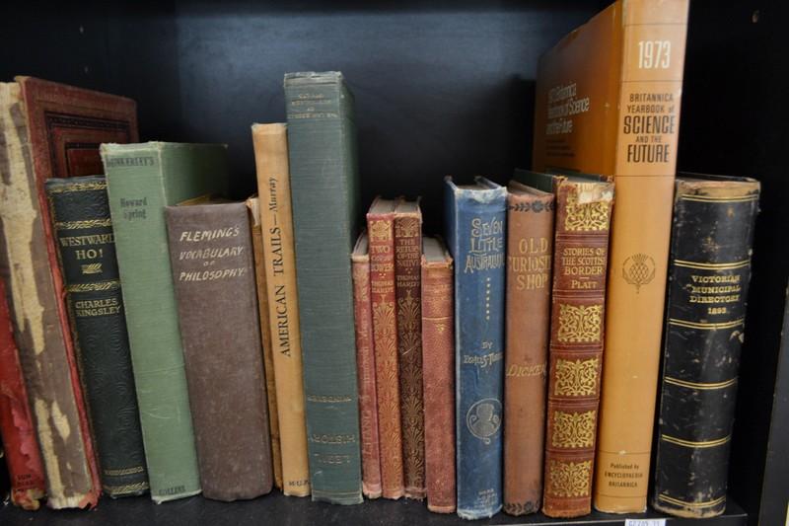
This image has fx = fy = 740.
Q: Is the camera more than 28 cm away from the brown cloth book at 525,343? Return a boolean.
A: true
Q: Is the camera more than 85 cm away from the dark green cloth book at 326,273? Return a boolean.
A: false
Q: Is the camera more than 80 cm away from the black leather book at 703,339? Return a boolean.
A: false
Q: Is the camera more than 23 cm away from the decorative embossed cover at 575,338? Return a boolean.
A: true
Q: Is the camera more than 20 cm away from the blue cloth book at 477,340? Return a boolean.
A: true
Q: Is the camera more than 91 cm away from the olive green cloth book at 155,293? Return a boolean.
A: false
